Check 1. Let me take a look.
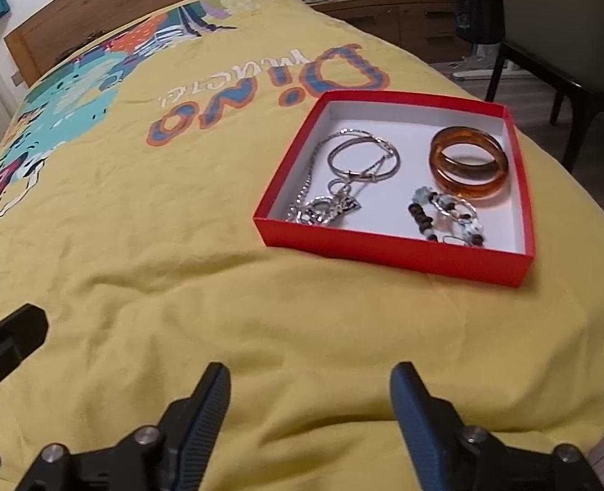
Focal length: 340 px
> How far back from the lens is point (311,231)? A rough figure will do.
The photo places point (311,231) at a depth of 239 mm.
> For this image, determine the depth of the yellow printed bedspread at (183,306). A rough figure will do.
The range from the camera to the yellow printed bedspread at (183,306) is 253 mm.
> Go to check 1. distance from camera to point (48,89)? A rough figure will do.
Point (48,89) has a depth from the camera of 1124 mm.
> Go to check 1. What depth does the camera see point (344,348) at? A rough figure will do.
The camera sees point (344,348) at a depth of 208 mm.
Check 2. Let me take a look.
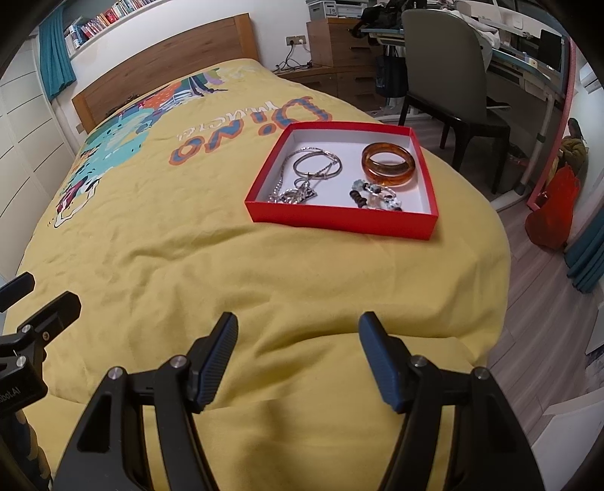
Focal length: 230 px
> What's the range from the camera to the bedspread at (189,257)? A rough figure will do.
From where the picture was taken, the bedspread at (189,257) is about 254 mm away.
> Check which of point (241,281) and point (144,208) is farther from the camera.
As for point (241,281) and point (144,208), the farther away is point (144,208).
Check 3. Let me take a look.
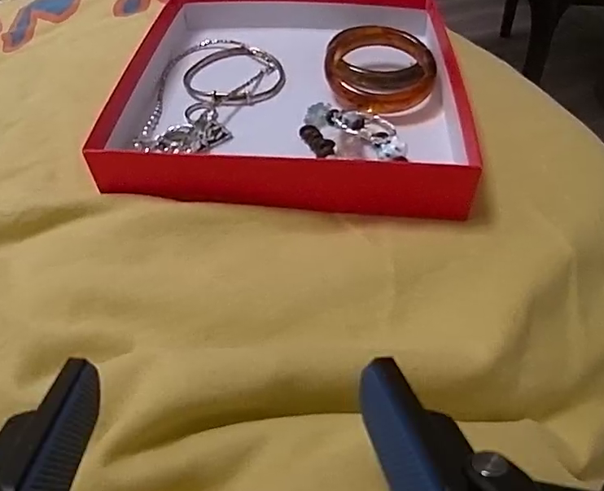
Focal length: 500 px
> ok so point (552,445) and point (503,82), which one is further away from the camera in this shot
When point (552,445) and point (503,82) are compared by camera distance, the farther is point (503,82).
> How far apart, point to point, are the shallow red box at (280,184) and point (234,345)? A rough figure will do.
The shallow red box at (280,184) and point (234,345) sit about 81 mm from each other.
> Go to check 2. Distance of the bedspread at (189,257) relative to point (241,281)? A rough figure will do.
Measured point to point, point (241,281) and the bedspread at (189,257) are 84 mm apart.
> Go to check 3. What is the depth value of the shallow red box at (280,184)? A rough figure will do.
The shallow red box at (280,184) sits 242 mm from the camera.
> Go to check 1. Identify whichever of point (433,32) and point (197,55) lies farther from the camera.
Given point (433,32) and point (197,55), the farther one from the lens is point (433,32).
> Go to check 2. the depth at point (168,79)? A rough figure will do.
Along the camera's viewing axis, point (168,79) is 1169 mm out.
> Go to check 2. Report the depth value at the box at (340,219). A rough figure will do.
The distance from the camera to the box at (340,219) comes out to 228 mm.
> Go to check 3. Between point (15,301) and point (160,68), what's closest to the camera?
Between point (15,301) and point (160,68), the lens is nearest to point (15,301).
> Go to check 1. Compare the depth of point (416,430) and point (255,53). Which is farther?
Between point (416,430) and point (255,53), the greater distance from the camera belongs to point (255,53).
